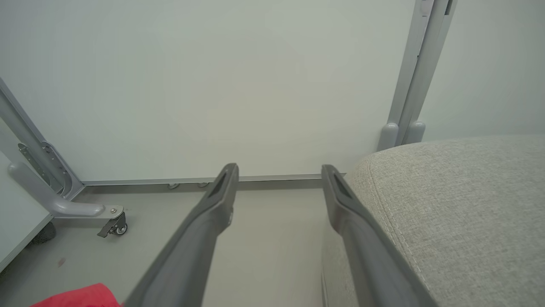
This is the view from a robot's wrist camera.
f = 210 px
farther item, the clothing at (81, 296) vs the spot at (174, 110) = The spot at (174, 110).
the spot at (221, 245) depth value = 21.1 in.
the seat at (468, 191) distance to camera = 7.0 in.
the spot at (386, 171) depth (from camera) = 9.4 in.
depth at the grey frame leg at (63, 207) = 21.7 in.
the pale wall panel at (213, 85) distance from lens = 18.7 in.
distance camera to the spot at (178, 217) = 24.4 in.
